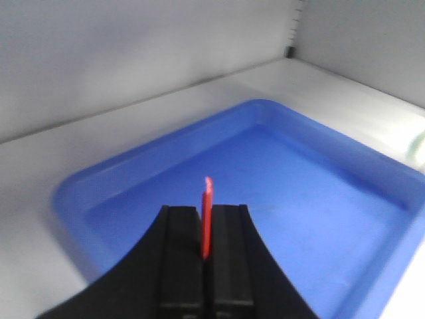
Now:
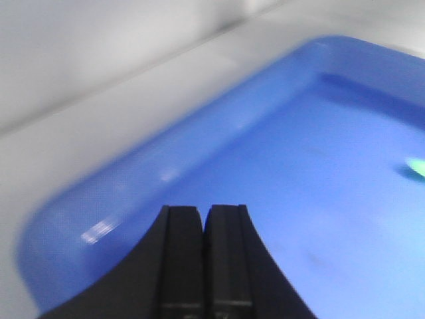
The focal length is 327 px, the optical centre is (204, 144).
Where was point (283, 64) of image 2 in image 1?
[234, 111]
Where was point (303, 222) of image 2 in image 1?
hidden
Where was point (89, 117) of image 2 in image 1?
[90, 131]
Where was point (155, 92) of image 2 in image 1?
[140, 119]
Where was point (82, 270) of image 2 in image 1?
[89, 225]
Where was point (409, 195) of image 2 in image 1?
[299, 199]
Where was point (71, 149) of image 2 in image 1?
[77, 152]
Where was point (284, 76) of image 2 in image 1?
[234, 119]
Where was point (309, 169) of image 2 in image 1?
[242, 179]
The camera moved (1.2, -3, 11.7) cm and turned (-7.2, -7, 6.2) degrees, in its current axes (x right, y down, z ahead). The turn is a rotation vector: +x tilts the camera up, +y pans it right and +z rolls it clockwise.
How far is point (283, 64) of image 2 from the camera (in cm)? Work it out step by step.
In image 1: (234, 111)
Lens distortion: small
Without the rotation = (234, 111) rotated by (7.2, 7, -6.2) degrees = (270, 62)
Parallax in x = 270 − 283 = -13 px
Pixels from centre = 270 − 204 = 66 px
Depth = (focal length × move right − pixels from centre × move ahead) ÷ parallax = (327 × 1.2 − 66 × 11.7) ÷ (-13) = (392.4 − 772.2) ÷ (-13) = -379.8 ÷ (-13) = 29.2 cm
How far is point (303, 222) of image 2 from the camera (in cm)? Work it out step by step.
In image 1: hidden, so can't triangulate
Depth by eye ≈ 20.2 cm
